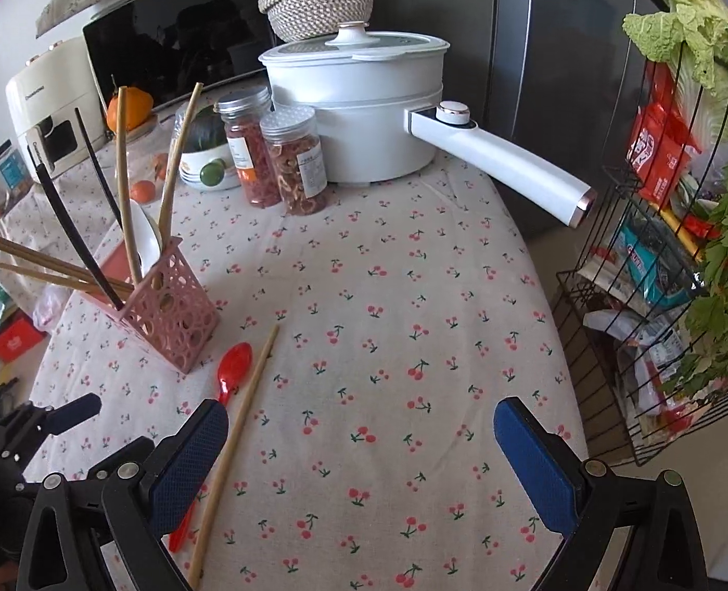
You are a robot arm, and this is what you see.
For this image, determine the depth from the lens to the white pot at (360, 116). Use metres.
0.301 m
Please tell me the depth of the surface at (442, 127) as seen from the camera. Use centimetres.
28.1 cm
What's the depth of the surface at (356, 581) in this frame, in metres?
0.142 m
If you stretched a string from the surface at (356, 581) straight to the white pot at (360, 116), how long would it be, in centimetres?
40.2 cm
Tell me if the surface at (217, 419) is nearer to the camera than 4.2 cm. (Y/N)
N
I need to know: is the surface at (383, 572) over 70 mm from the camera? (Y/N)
Y
